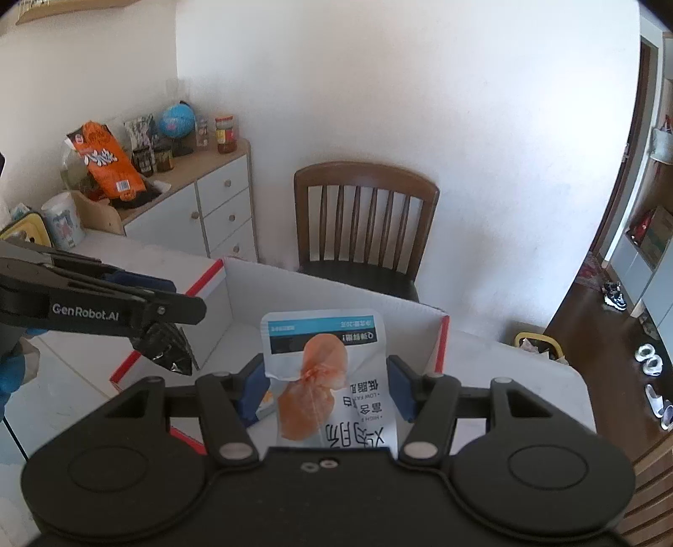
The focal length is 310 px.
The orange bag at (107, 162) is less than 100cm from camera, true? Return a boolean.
True
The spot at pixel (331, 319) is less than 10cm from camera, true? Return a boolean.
False
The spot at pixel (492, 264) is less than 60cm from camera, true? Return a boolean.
False
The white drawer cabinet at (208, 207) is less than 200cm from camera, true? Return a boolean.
True
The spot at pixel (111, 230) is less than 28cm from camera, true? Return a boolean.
False
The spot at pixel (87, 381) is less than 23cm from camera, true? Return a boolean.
False
